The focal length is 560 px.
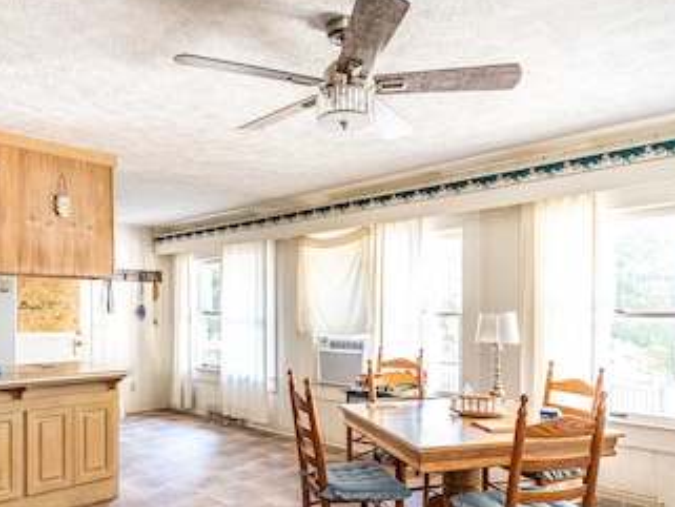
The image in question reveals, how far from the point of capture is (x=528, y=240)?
4122 mm

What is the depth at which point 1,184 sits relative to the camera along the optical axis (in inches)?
140

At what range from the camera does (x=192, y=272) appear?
7315 millimetres

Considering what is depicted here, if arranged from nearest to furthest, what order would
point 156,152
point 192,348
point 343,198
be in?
1. point 156,152
2. point 343,198
3. point 192,348

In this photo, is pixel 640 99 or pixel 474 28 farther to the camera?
pixel 640 99

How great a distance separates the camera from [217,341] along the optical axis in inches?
277

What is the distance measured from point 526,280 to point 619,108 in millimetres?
1302

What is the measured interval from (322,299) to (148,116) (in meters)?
2.71

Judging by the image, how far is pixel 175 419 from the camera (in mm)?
6608

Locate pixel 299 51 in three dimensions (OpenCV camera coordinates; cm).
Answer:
(-17, -86, 255)

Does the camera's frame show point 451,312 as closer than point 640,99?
No

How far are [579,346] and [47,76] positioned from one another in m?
3.54

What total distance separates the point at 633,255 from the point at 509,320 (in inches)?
40.8

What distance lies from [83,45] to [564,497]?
273cm

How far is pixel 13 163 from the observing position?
3.62 meters

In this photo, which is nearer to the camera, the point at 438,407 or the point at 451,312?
the point at 438,407

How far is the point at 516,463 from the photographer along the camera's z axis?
6.93 feet

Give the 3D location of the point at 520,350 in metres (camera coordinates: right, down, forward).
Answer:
(1.33, 0.72, 4.06)

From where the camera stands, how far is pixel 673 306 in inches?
141

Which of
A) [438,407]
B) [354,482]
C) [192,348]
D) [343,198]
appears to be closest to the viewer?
[354,482]

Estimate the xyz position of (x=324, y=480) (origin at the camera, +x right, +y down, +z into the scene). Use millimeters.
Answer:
(-63, 1116, 2626)

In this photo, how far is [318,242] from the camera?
5.64 metres

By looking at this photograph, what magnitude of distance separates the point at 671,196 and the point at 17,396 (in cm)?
434
